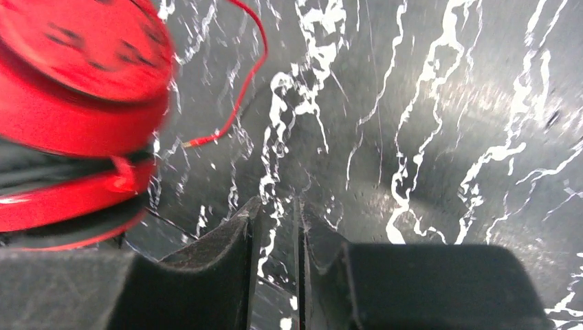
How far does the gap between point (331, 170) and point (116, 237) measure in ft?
1.186

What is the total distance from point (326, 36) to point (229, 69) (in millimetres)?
114

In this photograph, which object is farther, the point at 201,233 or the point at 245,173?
the point at 201,233

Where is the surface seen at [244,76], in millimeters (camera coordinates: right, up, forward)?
(-50, 97, 315)

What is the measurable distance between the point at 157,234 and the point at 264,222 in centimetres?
18.0

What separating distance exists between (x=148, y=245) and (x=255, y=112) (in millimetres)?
260

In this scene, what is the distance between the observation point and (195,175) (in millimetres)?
361

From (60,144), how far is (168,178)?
29.2 cm

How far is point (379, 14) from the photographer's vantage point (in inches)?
9.76

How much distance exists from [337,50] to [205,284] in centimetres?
25.0

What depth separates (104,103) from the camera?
105mm

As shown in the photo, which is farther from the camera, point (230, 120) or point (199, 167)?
point (199, 167)

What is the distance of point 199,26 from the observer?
33.5 cm

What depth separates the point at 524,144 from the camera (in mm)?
212

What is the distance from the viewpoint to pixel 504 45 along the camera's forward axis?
0.212 meters

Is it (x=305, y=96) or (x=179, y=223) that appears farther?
(x=179, y=223)

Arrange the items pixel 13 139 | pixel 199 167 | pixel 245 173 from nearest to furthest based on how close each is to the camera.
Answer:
pixel 13 139
pixel 245 173
pixel 199 167

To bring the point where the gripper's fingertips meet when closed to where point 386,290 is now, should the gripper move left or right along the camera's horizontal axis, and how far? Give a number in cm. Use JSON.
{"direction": "right", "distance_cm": 1.9}

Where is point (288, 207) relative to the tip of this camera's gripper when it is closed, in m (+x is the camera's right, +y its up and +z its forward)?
(0.004, -0.023, 0.158)

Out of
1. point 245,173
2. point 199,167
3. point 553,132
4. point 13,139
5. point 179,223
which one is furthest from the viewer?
point 179,223

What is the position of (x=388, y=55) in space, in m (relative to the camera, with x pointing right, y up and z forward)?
(0.080, 0.094, 0.248)

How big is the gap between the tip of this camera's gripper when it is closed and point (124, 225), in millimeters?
79

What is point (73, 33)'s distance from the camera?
3.76 inches

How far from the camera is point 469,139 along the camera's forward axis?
0.228 metres

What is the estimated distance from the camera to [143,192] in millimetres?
160

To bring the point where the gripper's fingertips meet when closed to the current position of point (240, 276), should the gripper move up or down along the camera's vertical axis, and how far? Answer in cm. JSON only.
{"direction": "down", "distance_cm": 2.0}

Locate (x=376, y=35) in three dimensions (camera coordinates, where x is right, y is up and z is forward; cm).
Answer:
(7.1, 11.2, 25.1)
